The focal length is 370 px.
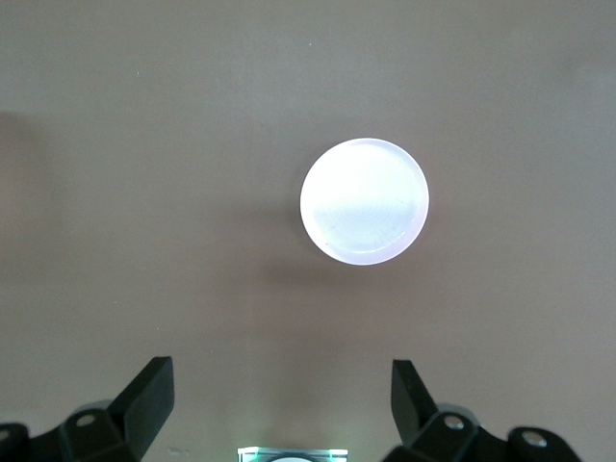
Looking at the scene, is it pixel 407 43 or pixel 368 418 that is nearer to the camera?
pixel 407 43

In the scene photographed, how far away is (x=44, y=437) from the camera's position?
0.346 ft

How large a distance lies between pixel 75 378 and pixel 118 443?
67.1 cm

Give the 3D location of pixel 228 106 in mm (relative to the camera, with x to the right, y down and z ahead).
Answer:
(-115, -179, 525)

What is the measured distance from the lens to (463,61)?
1.671ft

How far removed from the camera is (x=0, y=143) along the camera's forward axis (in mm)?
538

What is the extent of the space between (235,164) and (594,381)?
69.2cm

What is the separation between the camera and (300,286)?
587 mm

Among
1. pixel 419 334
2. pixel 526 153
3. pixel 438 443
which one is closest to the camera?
pixel 438 443

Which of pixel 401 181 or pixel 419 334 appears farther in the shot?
pixel 419 334

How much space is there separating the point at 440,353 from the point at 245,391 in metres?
0.333

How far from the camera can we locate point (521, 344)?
1.998 ft

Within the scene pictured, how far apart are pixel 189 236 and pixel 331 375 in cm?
32.7

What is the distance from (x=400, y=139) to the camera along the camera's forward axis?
0.534m

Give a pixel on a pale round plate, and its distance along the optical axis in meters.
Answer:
(363, 200), 0.553 meters

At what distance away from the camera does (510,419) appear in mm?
643

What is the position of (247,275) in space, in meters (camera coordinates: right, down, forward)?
(-0.098, 0.067, 0.584)

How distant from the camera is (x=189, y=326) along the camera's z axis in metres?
0.605
